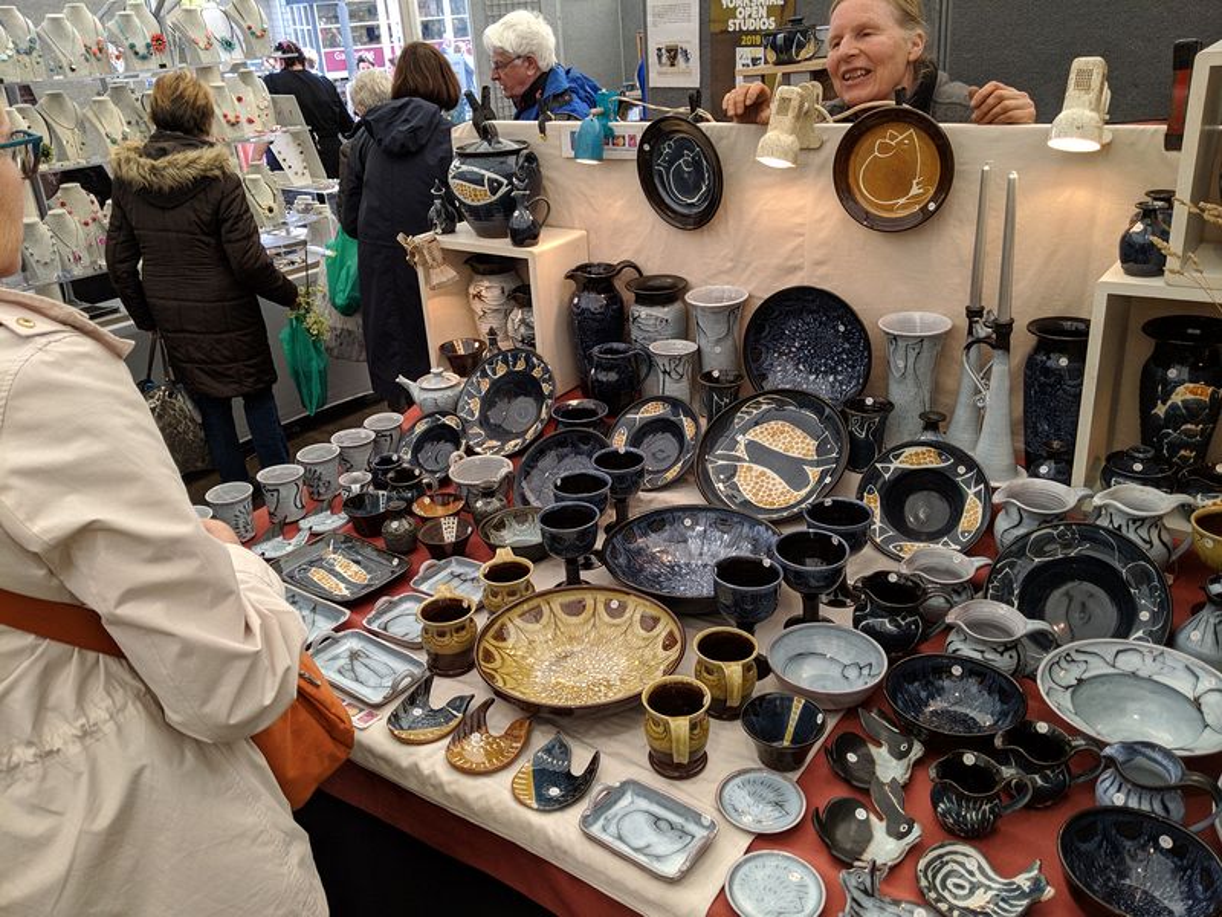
**What is the maximum extent of the yellow patterned platter @ (578, 650) (meters)?**
about 0.28m

**For real, which is bigger: the tall taper candle @ (1008, 246) or the rectangular ceramic tray @ (640, 832)?**
the tall taper candle

**Do you know how wide the rectangular ceramic tray @ (640, 832) is (meters)?**
about 0.09m

**I need the width of the blue glazed vase @ (1053, 384). (in meters)**
about 0.09m

**Report the point-to-point distance between the yellow patterned platter @ (578, 650) and the rectangular ceramic tray @ (640, 832). (in meters)**
about 0.33m

